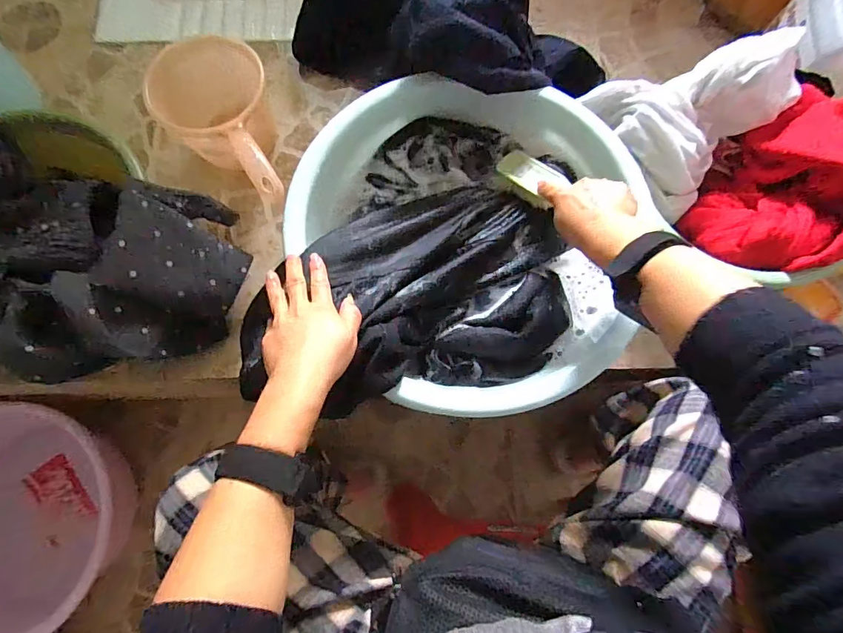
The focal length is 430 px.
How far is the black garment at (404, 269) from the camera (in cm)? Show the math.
Opposite edges: (243, 318), (571, 318)
True span ≈ 37.2 cm
Span in pixels = 571 - 243 = 328 px
Depth = focal length · true span / span in pixels = 430 · 37.2 / 328 = 48.8 cm
